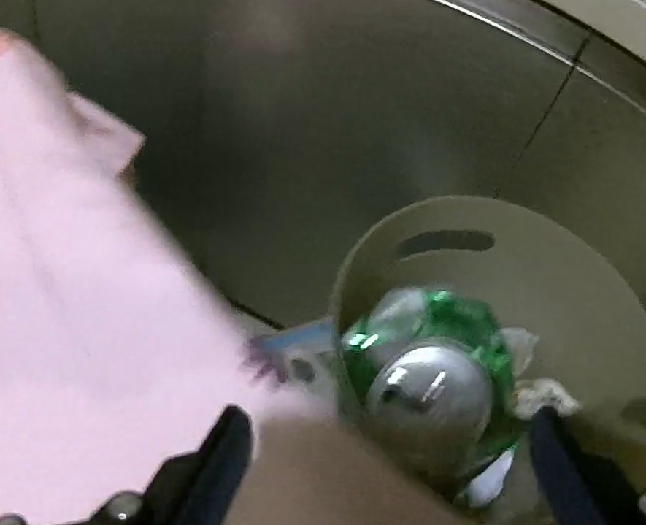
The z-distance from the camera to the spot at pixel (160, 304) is 16.1 cm.
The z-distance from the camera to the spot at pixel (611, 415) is 24.6 cm.
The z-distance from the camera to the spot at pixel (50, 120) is 21.4 cm.
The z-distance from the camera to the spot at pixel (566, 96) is 32.9 cm.
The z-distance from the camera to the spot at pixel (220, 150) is 56.4 cm.
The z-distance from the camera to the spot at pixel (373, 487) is 13.7 cm.
